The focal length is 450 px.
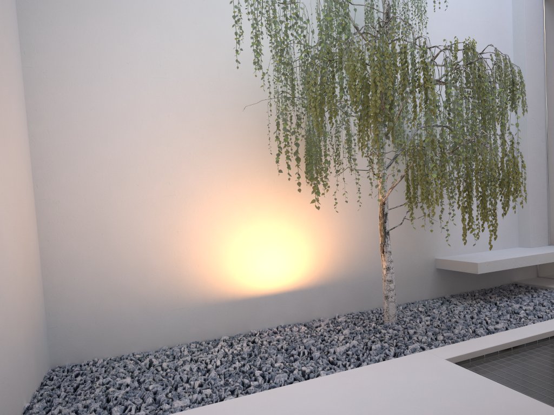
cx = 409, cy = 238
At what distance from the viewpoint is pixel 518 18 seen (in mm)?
5035

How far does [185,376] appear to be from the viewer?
2754 millimetres

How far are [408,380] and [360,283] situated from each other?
1.94 m

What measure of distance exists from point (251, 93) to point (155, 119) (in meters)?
0.76

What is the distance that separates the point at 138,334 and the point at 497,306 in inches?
116

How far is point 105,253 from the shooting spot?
3.26 metres

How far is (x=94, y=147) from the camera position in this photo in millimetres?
3209

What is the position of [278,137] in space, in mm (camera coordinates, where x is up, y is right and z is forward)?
(780, -992, 3521)

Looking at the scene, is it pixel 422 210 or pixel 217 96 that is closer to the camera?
pixel 217 96

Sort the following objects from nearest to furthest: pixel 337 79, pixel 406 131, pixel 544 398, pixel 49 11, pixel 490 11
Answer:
pixel 544 398, pixel 49 11, pixel 337 79, pixel 406 131, pixel 490 11

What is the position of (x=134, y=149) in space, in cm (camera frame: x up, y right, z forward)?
(65, -199, 333)

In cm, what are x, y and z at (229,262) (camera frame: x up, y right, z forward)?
(-20, -142, 369)

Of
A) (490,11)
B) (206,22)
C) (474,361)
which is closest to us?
(474,361)

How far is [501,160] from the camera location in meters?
3.32

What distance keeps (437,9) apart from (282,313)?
332cm

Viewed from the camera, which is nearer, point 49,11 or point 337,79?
point 49,11

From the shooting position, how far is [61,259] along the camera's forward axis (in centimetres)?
314

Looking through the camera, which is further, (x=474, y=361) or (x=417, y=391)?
(x=474, y=361)

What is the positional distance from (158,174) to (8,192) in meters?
1.02

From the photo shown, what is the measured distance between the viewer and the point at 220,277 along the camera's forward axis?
12.0 ft

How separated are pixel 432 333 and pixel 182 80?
8.96 ft

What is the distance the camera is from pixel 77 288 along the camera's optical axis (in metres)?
3.18

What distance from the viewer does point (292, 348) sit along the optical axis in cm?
328
